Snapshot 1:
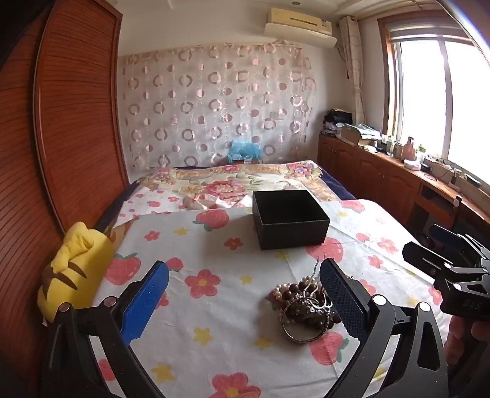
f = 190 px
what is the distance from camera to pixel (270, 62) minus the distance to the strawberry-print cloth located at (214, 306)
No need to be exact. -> 140 cm
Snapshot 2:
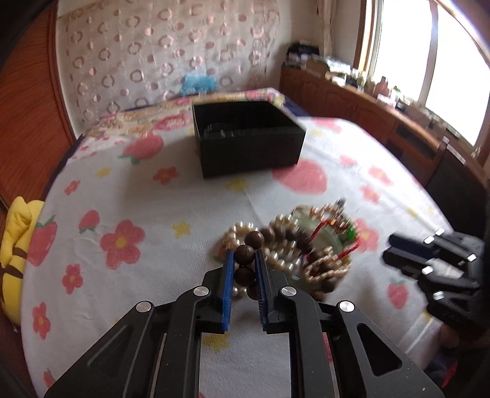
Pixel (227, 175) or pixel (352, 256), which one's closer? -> Pixel (352, 256)
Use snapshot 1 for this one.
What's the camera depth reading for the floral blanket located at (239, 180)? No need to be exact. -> 132 cm
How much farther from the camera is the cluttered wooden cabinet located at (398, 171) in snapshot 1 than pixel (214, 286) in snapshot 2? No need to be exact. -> 99 cm
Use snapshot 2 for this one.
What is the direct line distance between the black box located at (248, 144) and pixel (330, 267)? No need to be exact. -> 15 cm
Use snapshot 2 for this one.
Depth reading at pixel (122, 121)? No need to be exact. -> 94 cm
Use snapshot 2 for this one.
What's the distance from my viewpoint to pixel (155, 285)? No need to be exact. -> 14 cm
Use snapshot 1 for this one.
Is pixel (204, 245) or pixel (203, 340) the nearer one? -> Pixel (203, 340)
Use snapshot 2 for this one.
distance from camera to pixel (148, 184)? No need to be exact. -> 21 cm
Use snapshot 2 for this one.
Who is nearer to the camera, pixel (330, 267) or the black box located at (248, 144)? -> Pixel (330, 267)
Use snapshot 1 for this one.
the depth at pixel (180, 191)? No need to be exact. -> 118 cm
